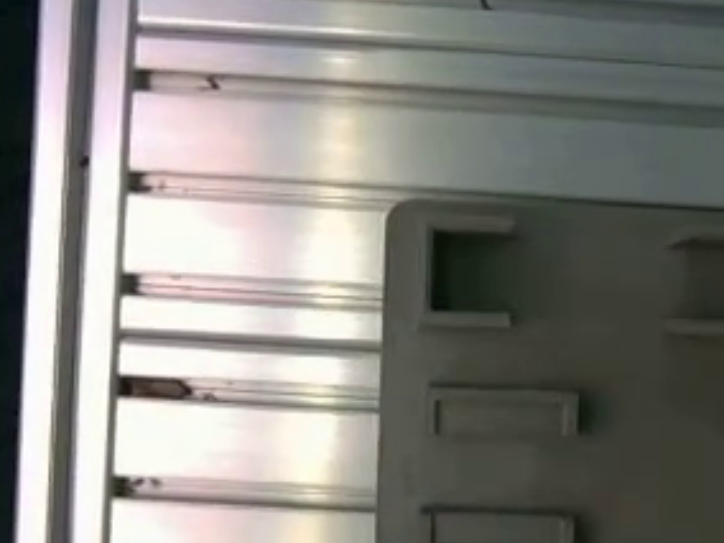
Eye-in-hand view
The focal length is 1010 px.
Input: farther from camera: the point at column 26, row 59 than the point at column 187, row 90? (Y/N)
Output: Y.
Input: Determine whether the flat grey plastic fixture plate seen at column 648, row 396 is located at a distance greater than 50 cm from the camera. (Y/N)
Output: N.
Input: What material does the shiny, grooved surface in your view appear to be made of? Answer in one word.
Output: Metal
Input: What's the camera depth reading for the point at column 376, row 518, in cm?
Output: Approx. 38.7 cm.
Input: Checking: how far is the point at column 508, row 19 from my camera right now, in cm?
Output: Approx. 39.6 cm.
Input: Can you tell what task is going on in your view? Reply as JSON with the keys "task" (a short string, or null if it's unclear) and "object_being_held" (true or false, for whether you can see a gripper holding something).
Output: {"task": null, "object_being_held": false}
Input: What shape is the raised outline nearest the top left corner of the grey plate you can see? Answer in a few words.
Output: A squared C shape, open on the right
